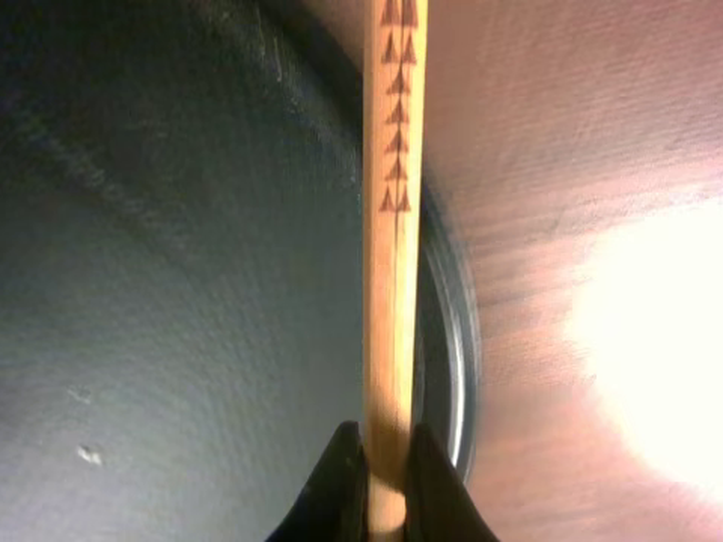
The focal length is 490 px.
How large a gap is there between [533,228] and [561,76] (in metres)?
0.05

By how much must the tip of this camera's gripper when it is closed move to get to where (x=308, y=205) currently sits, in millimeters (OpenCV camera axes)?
(-19, -55, 60)

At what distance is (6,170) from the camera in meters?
0.15

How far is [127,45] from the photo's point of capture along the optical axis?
13.9 cm

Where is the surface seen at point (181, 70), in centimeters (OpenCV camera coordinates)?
(-5.2, -5.8, 14.1)

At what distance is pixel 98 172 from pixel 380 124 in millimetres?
115

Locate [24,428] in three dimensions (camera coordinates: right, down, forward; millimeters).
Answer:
(-126, 59, 186)

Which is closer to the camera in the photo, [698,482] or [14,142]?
[14,142]

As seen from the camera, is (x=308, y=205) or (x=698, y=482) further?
(x=698, y=482)

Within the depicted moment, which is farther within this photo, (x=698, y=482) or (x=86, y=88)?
(x=698, y=482)

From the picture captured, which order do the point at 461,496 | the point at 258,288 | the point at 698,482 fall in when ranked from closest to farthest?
1. the point at 461,496
2. the point at 258,288
3. the point at 698,482

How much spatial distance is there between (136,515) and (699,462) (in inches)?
9.07

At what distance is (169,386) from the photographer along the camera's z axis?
0.588 ft

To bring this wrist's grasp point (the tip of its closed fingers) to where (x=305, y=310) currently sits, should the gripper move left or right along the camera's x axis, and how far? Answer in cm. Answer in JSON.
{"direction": "left", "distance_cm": 2.2}

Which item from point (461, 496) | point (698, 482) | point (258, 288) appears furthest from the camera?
point (698, 482)

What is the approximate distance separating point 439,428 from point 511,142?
0.330 ft

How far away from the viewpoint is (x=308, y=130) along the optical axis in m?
0.15

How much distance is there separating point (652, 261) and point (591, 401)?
5.8 centimetres

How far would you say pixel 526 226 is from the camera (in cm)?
15.9

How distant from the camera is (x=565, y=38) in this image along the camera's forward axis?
139 mm

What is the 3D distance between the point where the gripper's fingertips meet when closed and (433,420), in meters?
0.09

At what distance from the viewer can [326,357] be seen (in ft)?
0.57

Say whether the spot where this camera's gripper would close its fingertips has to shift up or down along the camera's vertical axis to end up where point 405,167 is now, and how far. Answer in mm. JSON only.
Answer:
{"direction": "up", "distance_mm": 51}

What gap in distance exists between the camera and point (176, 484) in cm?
19.5

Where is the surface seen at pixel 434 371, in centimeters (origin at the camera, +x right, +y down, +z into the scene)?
(2.5, 3.5, 16.8)

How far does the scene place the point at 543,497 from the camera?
199mm

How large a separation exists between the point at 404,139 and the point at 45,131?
12.6cm
